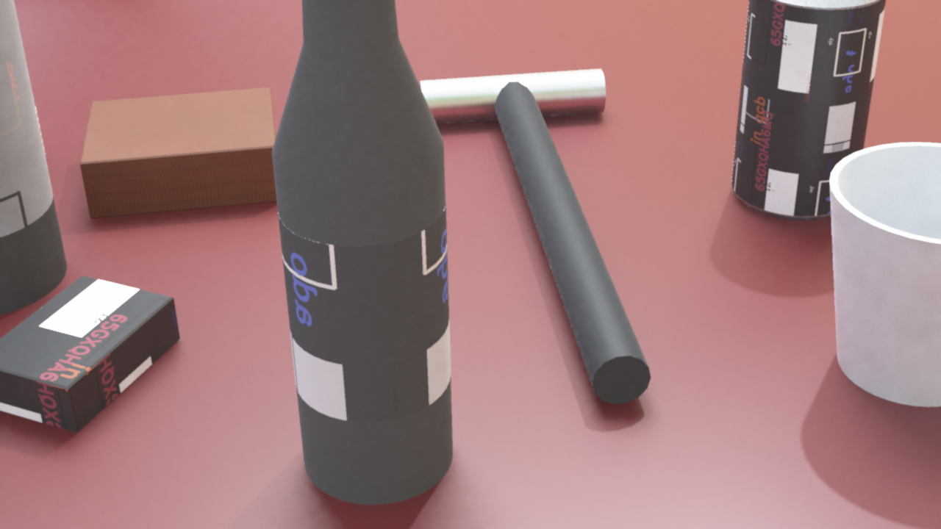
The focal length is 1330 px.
[request] Give the depth of the point at column 792, row 117 relative to the camera. I need it in mm.
[reply] 664 mm.
[request] Does the box at column 179, row 152 lie beyond 400 mm of the camera? Write 1 for yes and 0 for no.
[reply] 1
[request] how far away is the hammer at column 556, row 209 from the camera in this shot
I need it in mm.
[reply] 659 mm.
[request] What is the depth value of the point at column 563, row 83 (mm)?
[reply] 796 mm.
[request] Give me the difference in range between the point at column 568, row 39 and the point at column 390, row 166, the first being farther. I need it in mm.
[reply] 479 mm.
